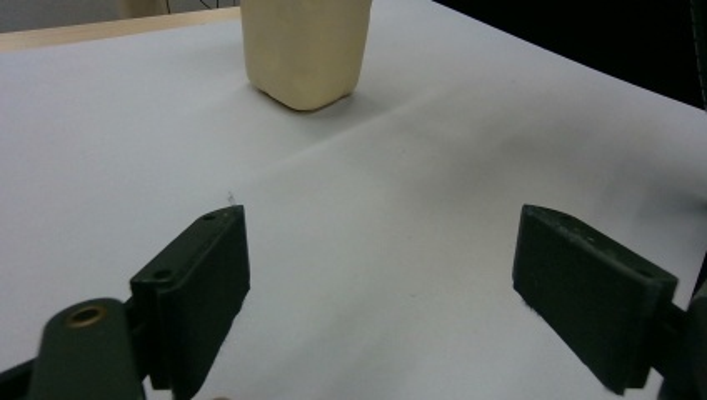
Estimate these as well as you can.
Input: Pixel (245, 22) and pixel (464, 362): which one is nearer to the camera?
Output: Pixel (464, 362)
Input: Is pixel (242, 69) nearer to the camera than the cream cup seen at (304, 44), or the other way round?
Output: The cream cup seen at (304, 44)
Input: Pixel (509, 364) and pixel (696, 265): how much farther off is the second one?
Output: Roughly 7.1 centimeters
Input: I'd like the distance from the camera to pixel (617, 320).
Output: Roughly 6.8 centimeters
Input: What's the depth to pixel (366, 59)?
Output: Roughly 41.2 centimeters
